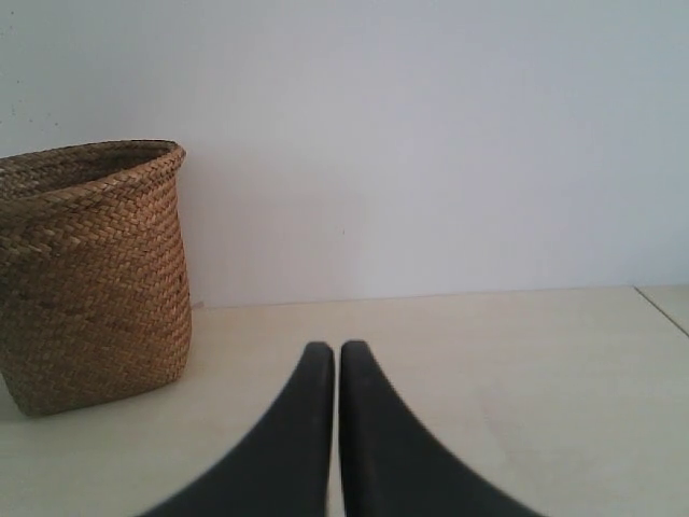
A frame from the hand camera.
1. To get my fingers lined up with the basket at (x=93, y=291), which way and how far do I move sideways? Report lengths in inches. Return JSON. Use signs: + is right.
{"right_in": -8.7}
2. Would a 5 in advance of the TCP along its approach vector fall short of the basket at (x=93, y=291)? Return JSON.
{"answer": true}
